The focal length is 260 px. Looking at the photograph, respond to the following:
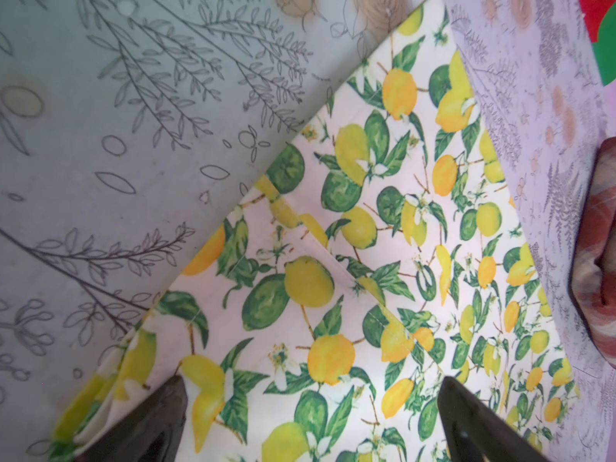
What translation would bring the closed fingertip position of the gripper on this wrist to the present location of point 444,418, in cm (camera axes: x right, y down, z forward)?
(4.6, 0.6, -0.6)

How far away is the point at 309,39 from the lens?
122mm

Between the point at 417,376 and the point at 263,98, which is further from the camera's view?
the point at 417,376

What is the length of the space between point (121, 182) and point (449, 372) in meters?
0.213

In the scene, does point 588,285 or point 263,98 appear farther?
point 588,285

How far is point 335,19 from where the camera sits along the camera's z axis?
0.423 feet

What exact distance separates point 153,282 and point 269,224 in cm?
4.7

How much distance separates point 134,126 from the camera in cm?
9.0

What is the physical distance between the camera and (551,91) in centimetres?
25.5

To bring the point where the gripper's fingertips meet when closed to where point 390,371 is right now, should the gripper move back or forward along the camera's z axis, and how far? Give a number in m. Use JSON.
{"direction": "forward", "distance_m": 0.053}

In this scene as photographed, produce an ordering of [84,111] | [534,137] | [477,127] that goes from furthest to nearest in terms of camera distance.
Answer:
[534,137]
[477,127]
[84,111]

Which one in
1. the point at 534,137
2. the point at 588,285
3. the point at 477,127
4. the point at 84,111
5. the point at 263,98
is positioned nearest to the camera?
the point at 84,111

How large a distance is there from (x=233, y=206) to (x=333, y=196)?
0.152 ft

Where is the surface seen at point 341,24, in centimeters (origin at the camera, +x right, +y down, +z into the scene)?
(1.7, -9.4, 13.1)

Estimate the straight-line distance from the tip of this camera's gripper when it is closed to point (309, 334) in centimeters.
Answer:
2.8

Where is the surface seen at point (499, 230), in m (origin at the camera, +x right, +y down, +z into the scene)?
(0.150, 0.000, 0.199)

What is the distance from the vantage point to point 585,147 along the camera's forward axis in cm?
31.0

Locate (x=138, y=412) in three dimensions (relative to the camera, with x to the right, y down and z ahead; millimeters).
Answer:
(-49, 49, 74)

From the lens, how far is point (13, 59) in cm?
7.6

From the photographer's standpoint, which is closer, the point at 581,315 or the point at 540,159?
the point at 540,159

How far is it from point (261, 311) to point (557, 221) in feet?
1.100

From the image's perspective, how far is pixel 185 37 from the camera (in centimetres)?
9.7

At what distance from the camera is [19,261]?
0.077 m

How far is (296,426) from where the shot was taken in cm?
11.6

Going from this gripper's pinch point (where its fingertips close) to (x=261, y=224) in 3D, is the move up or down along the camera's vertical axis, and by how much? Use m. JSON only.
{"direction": "up", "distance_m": 0.057}

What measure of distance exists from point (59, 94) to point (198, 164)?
0.041 metres

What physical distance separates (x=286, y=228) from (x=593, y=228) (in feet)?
1.275
